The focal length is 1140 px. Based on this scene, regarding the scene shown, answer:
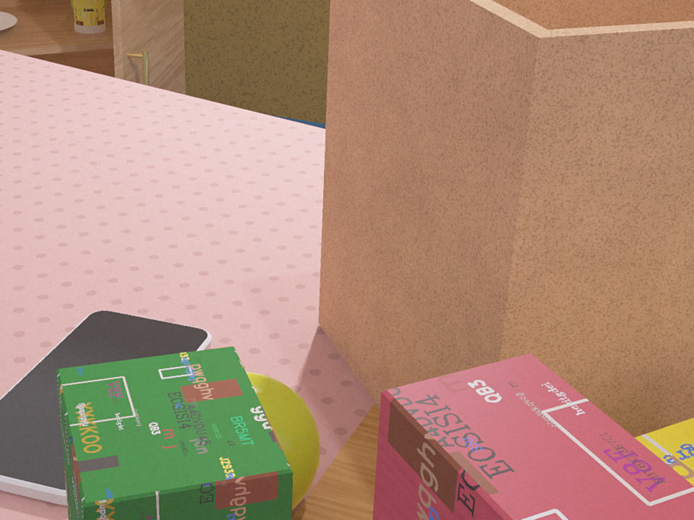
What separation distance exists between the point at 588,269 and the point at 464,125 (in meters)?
0.073

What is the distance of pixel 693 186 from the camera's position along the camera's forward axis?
1.428ft

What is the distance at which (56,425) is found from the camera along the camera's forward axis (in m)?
0.534

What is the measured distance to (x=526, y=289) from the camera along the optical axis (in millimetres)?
428

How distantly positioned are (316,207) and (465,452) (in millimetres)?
586

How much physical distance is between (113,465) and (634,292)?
0.734 feet

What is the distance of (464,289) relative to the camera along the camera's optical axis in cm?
46.0

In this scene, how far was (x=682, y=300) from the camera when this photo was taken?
18.10 inches

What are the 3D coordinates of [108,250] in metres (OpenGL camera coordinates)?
(-0.151, 0.006, -0.718)

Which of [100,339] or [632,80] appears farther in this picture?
[100,339]

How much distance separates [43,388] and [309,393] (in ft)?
0.433

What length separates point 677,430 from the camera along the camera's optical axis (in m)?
0.432

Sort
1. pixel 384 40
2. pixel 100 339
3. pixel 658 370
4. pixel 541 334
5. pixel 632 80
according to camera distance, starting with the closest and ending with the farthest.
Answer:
pixel 632 80
pixel 541 334
pixel 658 370
pixel 384 40
pixel 100 339

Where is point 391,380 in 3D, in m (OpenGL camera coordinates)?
(0.021, -0.058, -0.549)

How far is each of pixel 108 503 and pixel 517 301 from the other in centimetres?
18.4

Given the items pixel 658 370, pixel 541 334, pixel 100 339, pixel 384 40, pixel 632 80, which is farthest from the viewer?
pixel 100 339

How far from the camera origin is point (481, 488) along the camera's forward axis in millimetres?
203

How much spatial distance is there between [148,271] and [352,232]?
6.85 inches

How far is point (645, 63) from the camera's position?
15.83 inches

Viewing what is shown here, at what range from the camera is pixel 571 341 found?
44.8 cm

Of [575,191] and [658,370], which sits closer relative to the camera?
[575,191]

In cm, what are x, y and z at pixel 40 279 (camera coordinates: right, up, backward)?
(-18.4, -1.1, -68.1)
